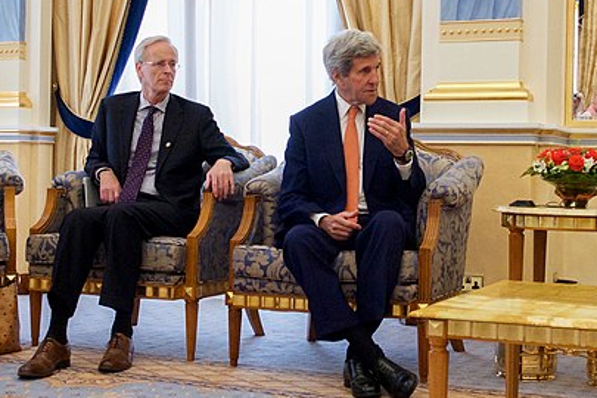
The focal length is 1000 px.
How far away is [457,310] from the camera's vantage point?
2.32m

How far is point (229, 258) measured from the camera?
415 centimetres

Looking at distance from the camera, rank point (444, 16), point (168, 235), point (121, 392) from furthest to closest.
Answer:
point (444, 16)
point (168, 235)
point (121, 392)

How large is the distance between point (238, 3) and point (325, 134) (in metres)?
2.49

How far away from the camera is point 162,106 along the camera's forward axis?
14.6 feet

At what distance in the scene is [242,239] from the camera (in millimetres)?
4001

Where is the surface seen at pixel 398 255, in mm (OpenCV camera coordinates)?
(361, 204, 3592)

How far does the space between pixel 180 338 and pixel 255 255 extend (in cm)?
98

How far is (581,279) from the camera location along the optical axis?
16.6ft

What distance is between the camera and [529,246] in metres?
4.93

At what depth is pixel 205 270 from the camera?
4.17 metres

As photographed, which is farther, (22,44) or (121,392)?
(22,44)

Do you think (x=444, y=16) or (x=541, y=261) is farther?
(x=444, y=16)

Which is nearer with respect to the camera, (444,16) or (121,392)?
(121,392)

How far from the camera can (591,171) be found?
3.76m

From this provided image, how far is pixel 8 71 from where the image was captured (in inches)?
248

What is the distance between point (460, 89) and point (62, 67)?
8.97 feet

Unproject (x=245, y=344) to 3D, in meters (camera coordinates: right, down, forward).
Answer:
(-0.24, 0.65, 4.55)

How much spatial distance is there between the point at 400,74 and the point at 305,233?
1.96 meters

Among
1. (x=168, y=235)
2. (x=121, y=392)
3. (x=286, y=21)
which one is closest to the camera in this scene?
(x=121, y=392)

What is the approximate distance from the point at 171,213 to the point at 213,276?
31cm

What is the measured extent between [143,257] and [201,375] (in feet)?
1.83

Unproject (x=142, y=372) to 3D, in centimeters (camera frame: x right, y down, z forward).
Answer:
(-59, 66, 387)
